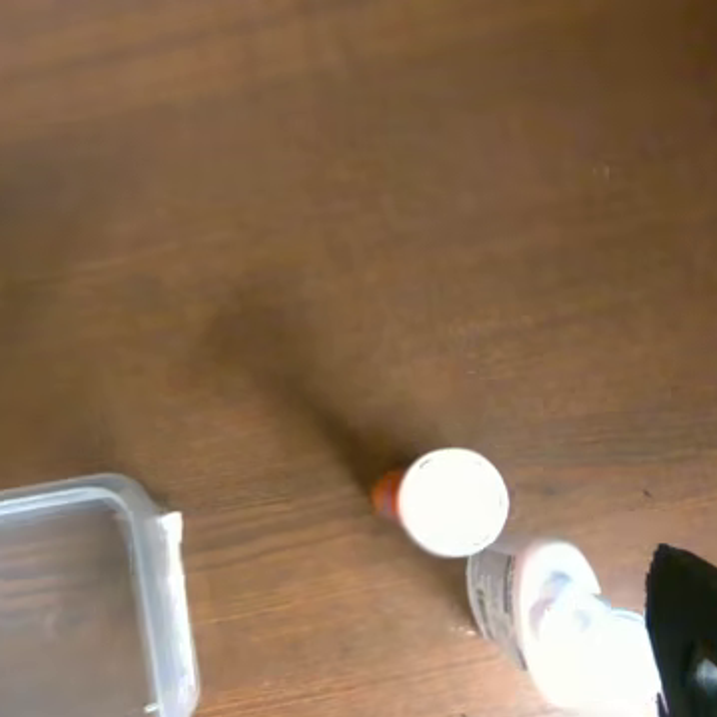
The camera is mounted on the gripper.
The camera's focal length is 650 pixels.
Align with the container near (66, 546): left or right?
I'm going with left.
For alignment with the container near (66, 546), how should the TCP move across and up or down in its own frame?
The gripper should go 11.9 centimeters to the left and 16.6 centimeters down.
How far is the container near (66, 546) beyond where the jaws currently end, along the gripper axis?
Roughly 20.2 centimeters.
